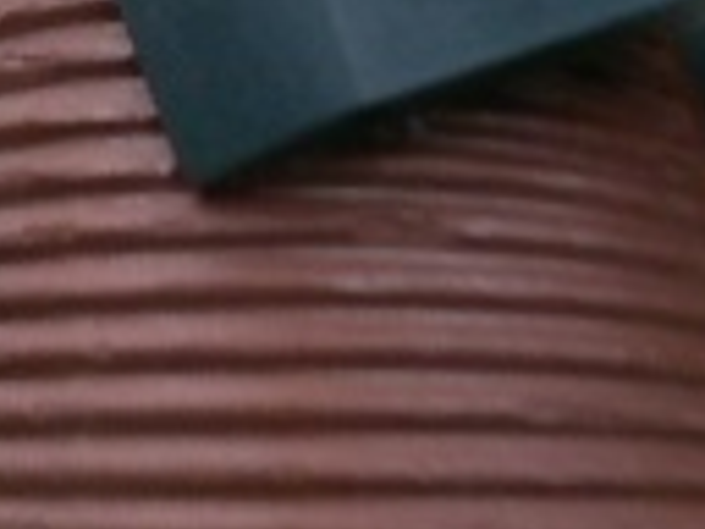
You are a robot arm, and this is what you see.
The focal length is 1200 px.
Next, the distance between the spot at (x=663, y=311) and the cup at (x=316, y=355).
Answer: 21 millimetres
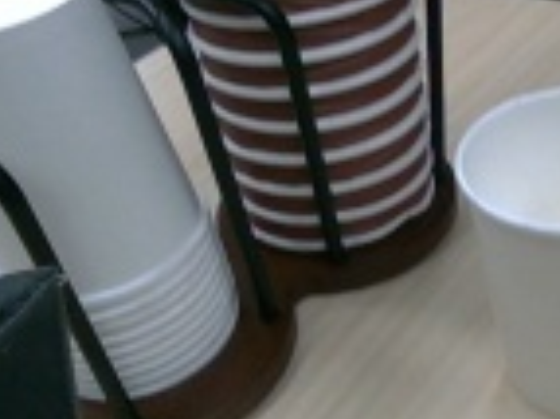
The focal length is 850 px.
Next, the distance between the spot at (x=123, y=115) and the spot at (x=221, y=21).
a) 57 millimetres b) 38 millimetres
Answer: a
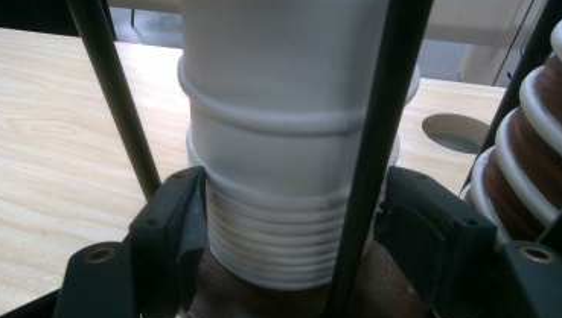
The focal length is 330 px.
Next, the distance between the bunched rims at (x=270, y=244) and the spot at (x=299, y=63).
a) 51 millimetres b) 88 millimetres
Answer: a
